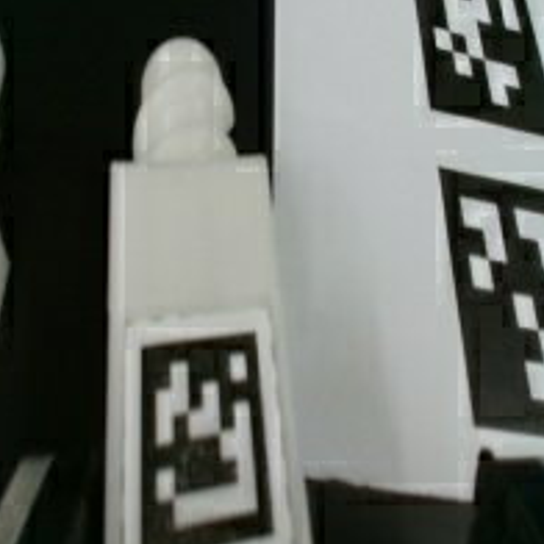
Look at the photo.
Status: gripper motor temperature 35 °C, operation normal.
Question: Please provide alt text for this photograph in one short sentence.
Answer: A white object with a rounded, ridged tip bears a black-and-white square-patterned marker, with similar markers on a pale surface to the right.

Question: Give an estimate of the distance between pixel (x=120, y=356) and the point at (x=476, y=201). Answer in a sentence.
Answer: The segment joining pixel (x=120, y=356) and the point at (x=476, y=201) has a length of 11.2 centimetres.

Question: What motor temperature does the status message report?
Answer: 35 °C

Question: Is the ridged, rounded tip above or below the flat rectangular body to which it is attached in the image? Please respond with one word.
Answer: Above

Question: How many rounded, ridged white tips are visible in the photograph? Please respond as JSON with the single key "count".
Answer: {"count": 1}

